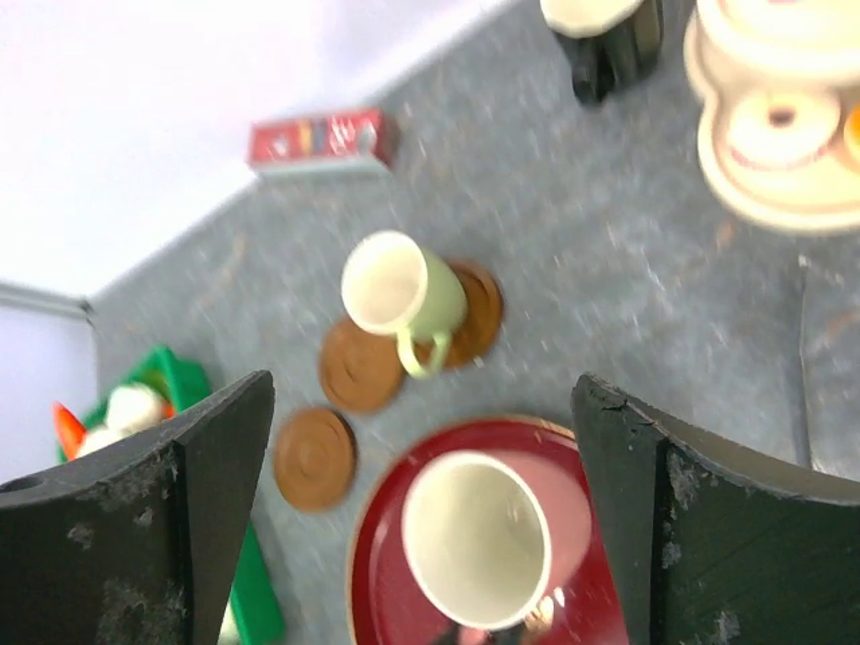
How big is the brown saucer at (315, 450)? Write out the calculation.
Actual span ≈ 10.5 cm
Opposite edges: (313, 409), (313, 511)
Span in the image = 511 − 409 = 102 px
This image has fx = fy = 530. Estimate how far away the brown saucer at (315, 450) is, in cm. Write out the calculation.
Distance = focal length × actual span ÷ span in the image = 530 × 10.5 ÷ 102 = 54.6 cm
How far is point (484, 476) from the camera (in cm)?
29.3
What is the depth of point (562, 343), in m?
0.461
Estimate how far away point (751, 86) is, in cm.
41.7
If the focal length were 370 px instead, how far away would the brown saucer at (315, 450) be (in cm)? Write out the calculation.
Distance = focal length × actual span ÷ span in the image = 370 × 10.5 ÷ 102 = 38.1 cm
